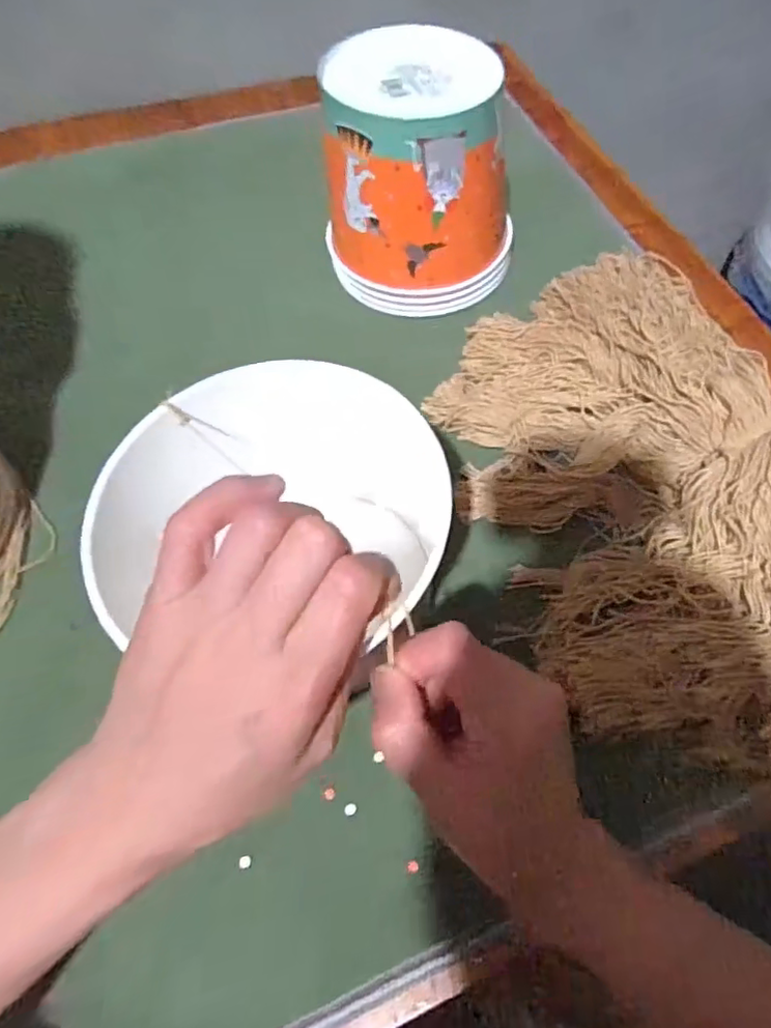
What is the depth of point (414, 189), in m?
0.426
